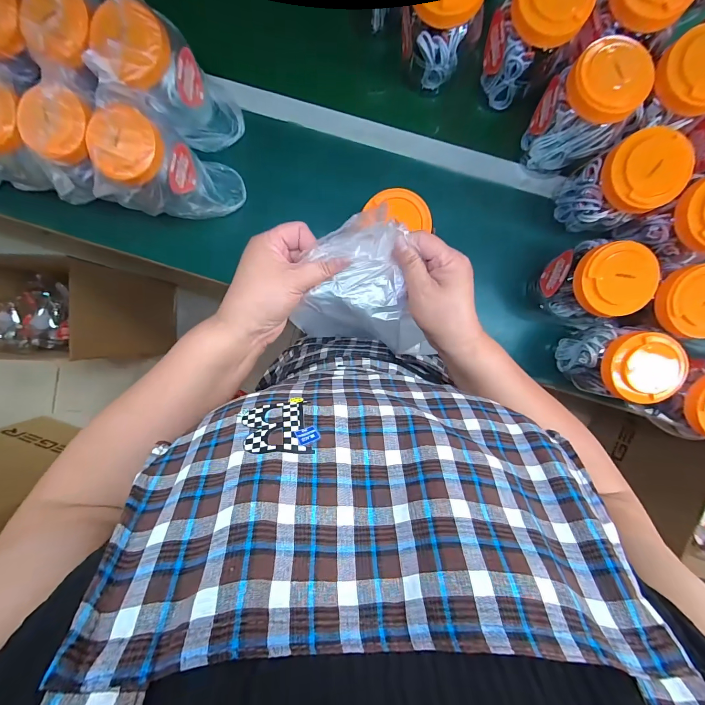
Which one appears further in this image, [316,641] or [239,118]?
[239,118]

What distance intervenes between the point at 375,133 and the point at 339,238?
1.362 ft

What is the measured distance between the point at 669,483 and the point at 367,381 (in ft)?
4.56

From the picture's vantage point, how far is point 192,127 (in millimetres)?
562

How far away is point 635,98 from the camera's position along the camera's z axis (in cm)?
39.8

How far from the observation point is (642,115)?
0.44 meters

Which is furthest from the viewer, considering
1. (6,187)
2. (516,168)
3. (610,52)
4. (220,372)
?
(6,187)

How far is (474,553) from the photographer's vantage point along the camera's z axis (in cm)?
15.2

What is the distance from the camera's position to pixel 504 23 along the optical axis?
1.443ft

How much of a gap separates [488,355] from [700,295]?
0.34m

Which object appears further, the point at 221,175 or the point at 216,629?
the point at 221,175

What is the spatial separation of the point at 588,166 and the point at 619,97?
75 mm

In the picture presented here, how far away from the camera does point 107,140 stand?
0.45 metres

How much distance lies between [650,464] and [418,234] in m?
1.40

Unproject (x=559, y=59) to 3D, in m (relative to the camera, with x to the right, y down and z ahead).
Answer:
(0.278, -0.393, 0.437)

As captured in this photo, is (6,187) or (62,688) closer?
(62,688)

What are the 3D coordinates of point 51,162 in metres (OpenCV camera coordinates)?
(-0.425, -0.268, 0.460)

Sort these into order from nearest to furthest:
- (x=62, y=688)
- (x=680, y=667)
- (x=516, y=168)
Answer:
1. (x=62, y=688)
2. (x=680, y=667)
3. (x=516, y=168)

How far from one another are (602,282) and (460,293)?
0.26 m

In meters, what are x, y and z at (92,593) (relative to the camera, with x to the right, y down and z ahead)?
(-0.102, 0.095, 0.128)

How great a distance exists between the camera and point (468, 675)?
0.434 feet

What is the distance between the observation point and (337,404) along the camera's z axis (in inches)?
8.66

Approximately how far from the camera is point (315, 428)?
203 millimetres
